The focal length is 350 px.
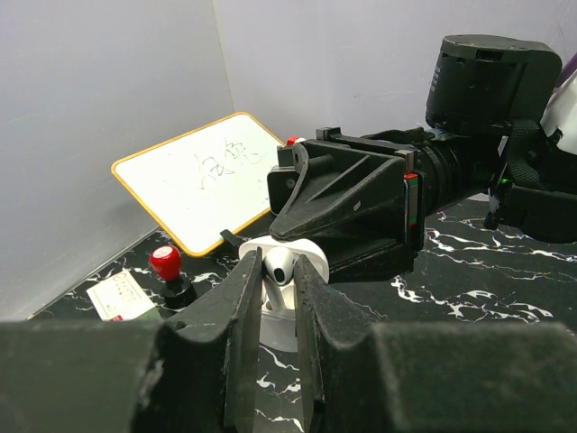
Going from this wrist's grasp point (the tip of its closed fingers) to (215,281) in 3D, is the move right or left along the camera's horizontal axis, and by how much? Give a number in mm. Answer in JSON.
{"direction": "left", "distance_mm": 88}

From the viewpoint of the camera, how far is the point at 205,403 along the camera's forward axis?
0.186ft

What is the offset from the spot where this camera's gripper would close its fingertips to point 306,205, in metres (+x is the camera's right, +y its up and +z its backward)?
(0.015, 0.026, -0.039)

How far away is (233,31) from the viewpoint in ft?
2.294

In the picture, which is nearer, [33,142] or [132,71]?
[33,142]

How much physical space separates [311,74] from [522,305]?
1.634 feet

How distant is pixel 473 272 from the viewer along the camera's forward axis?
42.0 centimetres

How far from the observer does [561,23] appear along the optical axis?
1.428 feet

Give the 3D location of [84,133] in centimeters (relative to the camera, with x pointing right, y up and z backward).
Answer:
(-30.5, 13.1, -54.1)

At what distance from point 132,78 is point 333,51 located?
0.345 meters

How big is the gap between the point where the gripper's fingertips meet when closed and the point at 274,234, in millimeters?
21

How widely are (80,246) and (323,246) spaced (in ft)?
1.646

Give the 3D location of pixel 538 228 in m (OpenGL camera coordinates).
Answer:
(0.175, -0.007, -0.238)

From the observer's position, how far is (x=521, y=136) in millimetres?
229

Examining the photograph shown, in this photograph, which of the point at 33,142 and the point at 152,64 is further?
the point at 152,64

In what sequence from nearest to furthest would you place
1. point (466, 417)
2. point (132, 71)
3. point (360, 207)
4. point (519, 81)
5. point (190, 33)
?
point (466, 417) → point (360, 207) → point (519, 81) → point (132, 71) → point (190, 33)

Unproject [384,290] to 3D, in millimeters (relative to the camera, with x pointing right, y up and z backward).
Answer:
(122, -85, -420)

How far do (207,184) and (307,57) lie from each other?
297 millimetres

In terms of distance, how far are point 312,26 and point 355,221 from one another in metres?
0.508

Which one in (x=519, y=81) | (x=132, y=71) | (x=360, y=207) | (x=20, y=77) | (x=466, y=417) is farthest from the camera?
(x=132, y=71)

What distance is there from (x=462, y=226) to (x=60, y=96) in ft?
1.986

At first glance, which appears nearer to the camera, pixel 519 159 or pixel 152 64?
pixel 519 159

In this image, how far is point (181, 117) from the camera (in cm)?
69.0

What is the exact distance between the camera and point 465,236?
0.483 meters

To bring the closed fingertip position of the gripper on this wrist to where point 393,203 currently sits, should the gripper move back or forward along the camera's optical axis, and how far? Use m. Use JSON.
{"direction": "forward", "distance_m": 0.052}

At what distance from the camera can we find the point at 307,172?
22.2 cm

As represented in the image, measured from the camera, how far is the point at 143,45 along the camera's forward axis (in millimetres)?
596
